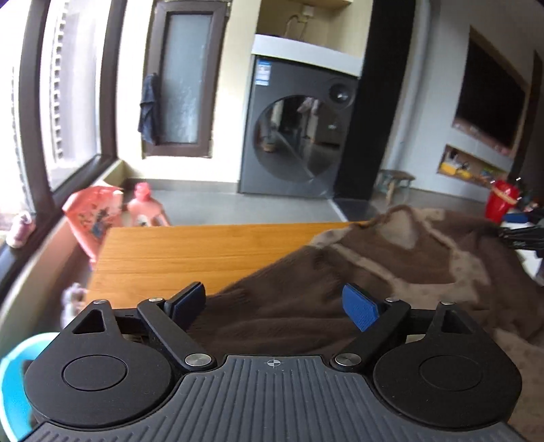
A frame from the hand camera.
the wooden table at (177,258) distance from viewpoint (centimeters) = 25
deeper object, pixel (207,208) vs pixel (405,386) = pixel (207,208)
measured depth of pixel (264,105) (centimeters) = 121
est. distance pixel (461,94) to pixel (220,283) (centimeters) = 271
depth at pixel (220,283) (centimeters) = 23
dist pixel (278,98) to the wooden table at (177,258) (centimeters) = 118
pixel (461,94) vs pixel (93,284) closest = pixel (93,284)
